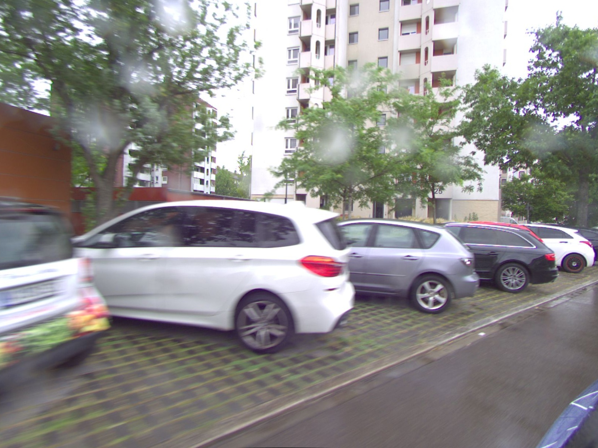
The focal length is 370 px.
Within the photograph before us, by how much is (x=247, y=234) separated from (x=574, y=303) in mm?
12645

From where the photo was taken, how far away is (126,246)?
4.38m

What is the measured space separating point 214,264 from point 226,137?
21.5 feet

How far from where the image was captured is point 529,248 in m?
8.20

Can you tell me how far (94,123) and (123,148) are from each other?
1229 mm

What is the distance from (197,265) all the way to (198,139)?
6.72 meters

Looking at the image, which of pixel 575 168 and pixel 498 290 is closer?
pixel 498 290

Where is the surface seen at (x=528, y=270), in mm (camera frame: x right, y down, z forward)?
(4989, 978, 8301)

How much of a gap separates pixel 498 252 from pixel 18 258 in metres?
8.54

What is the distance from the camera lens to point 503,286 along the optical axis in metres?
8.43

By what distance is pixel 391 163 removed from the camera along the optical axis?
45.4ft

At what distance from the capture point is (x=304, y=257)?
13.1ft

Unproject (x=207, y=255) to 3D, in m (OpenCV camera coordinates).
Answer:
(-1.04, 0.35, 4.14)

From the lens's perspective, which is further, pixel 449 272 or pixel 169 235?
pixel 449 272

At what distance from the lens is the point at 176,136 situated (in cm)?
1060

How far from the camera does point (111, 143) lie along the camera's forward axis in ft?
31.3

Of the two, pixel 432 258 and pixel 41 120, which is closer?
pixel 432 258

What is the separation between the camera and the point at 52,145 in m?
10.1

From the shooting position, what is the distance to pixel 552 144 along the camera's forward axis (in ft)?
54.0

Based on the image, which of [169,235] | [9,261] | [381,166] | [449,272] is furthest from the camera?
[381,166]

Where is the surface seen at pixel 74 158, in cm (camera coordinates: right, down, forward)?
(-598, -167, 964)

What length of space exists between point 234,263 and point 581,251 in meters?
12.8

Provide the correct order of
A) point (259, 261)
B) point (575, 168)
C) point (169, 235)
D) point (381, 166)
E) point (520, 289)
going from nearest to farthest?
point (259, 261) → point (169, 235) → point (520, 289) → point (381, 166) → point (575, 168)
